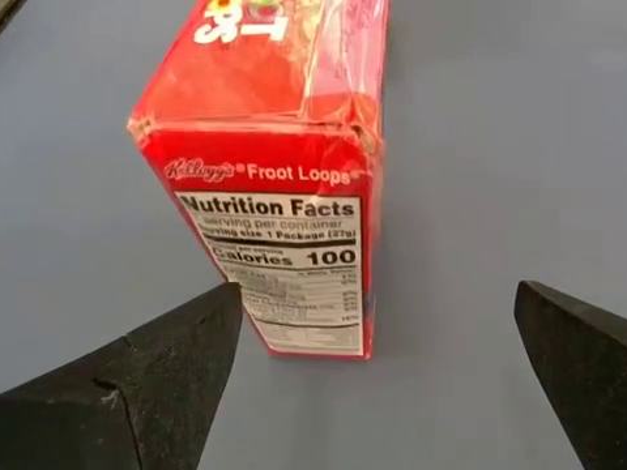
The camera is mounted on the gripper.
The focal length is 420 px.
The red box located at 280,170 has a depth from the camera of 0.078 m.
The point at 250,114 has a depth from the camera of 0.072 m.
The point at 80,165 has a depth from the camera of 0.253 m.
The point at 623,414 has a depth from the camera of 0.069 m.
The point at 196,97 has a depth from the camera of 0.075 m.
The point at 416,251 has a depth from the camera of 0.191 m.
